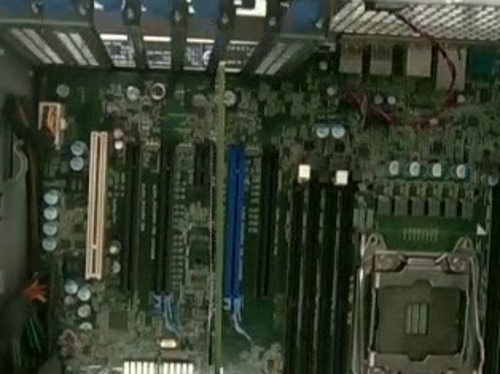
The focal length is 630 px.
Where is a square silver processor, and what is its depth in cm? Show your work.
Position in the image: (419, 327)
Edge pixels: (357, 316), (478, 318)
Size in the image = √((478 − 357)² + (318 − 316)²) = 121 px
Real size ≈ 7.5 cm
Depth = focal length × real size ÷ size in the image = 630 × 7.5 ÷ 121 = 39.0 cm
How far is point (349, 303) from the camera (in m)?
0.383
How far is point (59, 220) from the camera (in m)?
0.376
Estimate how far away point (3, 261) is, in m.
0.330
